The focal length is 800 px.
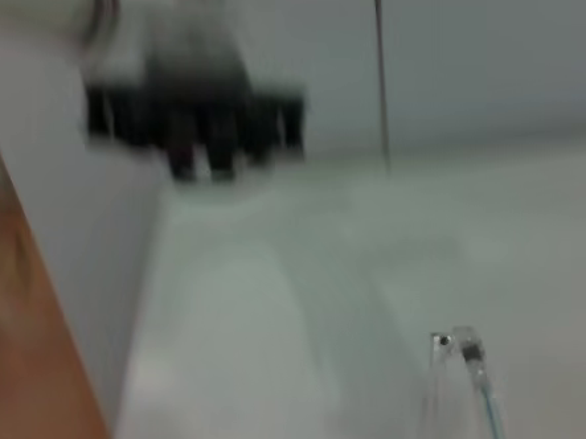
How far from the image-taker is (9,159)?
33.12 inches

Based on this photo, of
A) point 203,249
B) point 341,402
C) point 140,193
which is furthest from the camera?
point 140,193

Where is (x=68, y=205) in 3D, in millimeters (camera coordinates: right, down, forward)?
(-242, -15, 880)

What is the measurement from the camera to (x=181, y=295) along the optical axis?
2.004ft

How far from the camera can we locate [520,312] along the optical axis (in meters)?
0.55

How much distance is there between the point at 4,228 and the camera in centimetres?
194.1

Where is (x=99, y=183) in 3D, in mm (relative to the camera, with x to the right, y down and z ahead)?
(-204, -39, 861)

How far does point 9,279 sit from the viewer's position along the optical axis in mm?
1825

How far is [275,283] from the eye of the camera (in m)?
0.61

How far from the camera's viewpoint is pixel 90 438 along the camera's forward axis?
1.45m

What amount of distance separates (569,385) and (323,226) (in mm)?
250

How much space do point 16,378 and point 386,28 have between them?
3.847ft

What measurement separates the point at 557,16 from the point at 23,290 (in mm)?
1413

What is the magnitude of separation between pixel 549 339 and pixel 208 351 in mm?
230

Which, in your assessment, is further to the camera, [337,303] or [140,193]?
[140,193]

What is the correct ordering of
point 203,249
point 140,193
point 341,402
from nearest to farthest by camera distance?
point 341,402
point 203,249
point 140,193

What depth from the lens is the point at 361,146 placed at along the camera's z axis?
792 millimetres

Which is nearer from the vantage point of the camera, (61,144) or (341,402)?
(341,402)

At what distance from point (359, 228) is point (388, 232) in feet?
0.08

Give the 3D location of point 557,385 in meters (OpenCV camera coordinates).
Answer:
(0.162, 0.102, 0.488)

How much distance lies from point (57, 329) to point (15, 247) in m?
0.31

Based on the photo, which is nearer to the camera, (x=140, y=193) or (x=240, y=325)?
(x=240, y=325)

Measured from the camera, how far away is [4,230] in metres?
1.94
